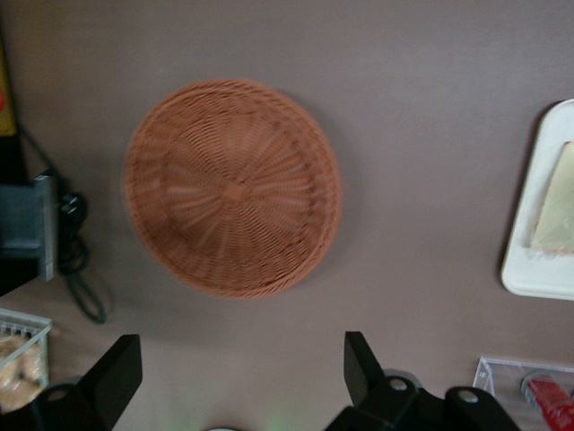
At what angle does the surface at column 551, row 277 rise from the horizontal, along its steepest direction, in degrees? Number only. 1
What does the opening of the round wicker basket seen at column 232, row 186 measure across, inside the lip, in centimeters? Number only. 27.3
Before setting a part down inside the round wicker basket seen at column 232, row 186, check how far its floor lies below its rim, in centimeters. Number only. 4.6
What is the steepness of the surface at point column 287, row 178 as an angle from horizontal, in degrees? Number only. 2
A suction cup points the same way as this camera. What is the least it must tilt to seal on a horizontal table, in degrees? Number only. 18
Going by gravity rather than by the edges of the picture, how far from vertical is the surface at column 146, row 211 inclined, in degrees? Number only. 36
